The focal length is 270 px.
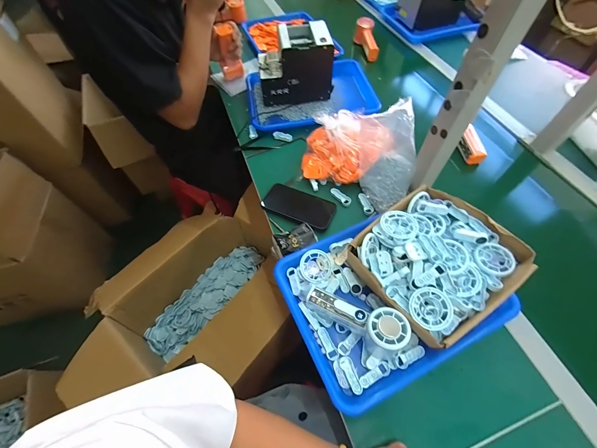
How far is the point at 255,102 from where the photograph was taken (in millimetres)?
738

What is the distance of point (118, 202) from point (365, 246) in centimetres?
128.7

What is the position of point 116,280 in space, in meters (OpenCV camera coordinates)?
(-0.505, 0.157, 0.755)

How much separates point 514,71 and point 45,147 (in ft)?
5.497

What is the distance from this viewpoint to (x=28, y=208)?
36.45 inches

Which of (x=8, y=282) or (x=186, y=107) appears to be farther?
(x=8, y=282)

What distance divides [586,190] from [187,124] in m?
0.898

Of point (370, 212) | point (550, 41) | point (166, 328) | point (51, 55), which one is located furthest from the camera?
point (550, 41)

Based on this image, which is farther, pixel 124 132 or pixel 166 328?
pixel 124 132

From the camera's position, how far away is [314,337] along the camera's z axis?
1.427 feet

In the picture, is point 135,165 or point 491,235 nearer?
point 491,235

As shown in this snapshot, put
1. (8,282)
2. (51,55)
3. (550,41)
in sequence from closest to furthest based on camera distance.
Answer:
(8,282)
(51,55)
(550,41)

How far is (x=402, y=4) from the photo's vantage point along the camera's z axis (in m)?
0.900

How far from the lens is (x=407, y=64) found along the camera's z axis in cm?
97.0

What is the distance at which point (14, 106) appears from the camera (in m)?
0.891

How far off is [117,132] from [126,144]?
0.203ft

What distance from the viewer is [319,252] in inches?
19.44

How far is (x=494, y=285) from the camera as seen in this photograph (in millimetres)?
401

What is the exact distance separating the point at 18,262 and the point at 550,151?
4.992 feet

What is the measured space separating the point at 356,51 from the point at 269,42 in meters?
0.296

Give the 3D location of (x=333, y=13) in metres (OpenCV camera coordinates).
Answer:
(0.152, -0.917, 1.184)

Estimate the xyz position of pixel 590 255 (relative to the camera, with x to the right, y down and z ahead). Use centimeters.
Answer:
(76.2, 8.2, 71.1)

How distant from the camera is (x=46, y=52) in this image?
4.516 feet
